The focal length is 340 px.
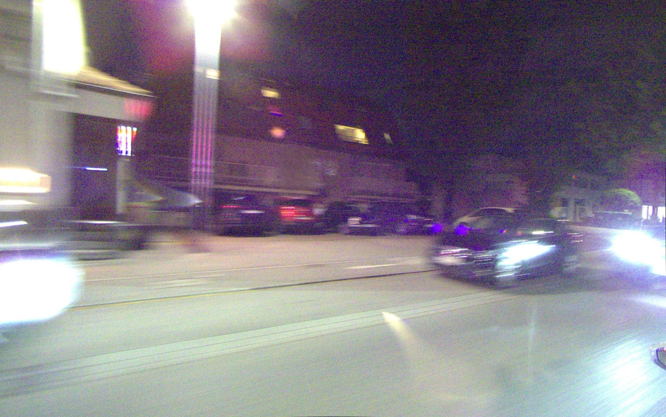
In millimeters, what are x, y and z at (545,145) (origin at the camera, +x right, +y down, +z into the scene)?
(12190, -3658, 19875)

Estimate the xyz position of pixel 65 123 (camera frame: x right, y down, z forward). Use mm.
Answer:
(-6645, -2061, 8392)

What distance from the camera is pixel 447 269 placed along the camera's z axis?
275 inches

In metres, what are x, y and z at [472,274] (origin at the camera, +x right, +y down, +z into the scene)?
(2.70, 1.20, 6.72)

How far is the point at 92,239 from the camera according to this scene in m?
7.75

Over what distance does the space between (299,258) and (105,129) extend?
23.8 feet

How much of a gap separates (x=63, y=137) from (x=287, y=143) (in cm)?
1471

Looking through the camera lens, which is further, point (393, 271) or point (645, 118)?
point (645, 118)

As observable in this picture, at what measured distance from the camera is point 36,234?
3.79 metres

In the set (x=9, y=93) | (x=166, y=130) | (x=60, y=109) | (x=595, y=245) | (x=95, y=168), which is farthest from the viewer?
(x=166, y=130)

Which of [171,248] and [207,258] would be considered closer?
[207,258]

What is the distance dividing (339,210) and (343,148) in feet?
31.3

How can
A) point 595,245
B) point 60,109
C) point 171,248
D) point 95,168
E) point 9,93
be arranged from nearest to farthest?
point 9,93, point 60,109, point 171,248, point 95,168, point 595,245

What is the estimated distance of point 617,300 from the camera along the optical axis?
5.90 m

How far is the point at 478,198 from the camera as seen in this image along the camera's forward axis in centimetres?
2486

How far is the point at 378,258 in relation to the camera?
29.7 ft

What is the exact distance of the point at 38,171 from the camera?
6560 mm

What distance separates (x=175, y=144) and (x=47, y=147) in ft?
56.5

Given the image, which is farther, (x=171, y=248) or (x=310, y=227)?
(x=310, y=227)

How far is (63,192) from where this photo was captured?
28.0 feet

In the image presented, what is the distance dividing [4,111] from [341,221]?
11.0 meters

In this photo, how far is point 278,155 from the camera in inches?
862

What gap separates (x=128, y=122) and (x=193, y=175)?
38.9 feet
